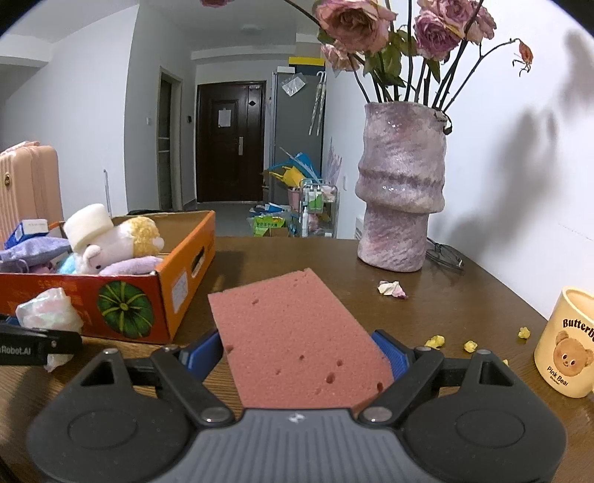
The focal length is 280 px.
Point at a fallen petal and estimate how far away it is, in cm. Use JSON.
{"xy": [390, 288], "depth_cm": 32.5}
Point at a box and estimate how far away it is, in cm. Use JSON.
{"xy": [178, 282], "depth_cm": 24.1}
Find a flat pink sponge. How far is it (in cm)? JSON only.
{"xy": [297, 334], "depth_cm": 12.6}
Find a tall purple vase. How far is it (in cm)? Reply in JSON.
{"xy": [401, 208], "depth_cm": 34.2}
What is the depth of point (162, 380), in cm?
7.3
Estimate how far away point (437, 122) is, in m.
0.29
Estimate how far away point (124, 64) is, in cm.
175.1
